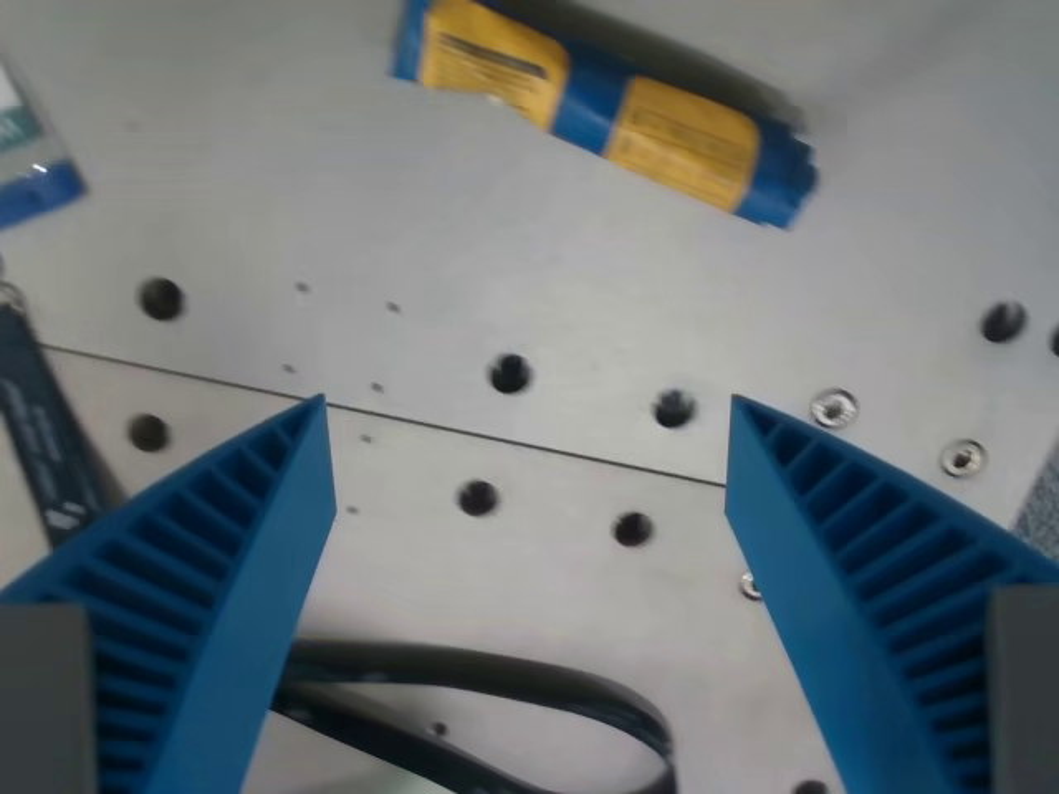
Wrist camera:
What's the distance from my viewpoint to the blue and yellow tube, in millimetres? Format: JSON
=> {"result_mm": 345}
